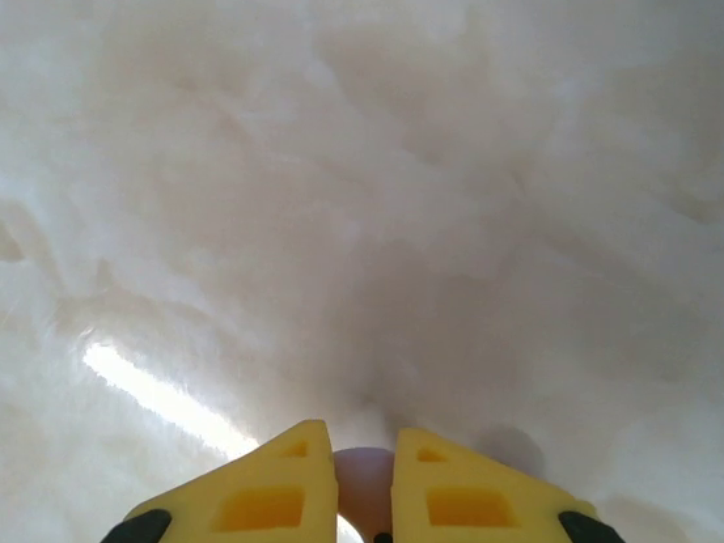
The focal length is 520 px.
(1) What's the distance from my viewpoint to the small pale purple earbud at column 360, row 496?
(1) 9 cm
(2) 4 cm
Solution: 1
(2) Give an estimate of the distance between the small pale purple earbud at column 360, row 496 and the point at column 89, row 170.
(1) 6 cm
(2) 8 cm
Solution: 2
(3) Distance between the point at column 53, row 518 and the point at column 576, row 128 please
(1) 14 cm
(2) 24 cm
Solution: 1
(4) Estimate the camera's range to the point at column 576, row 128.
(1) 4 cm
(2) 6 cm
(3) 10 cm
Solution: 3
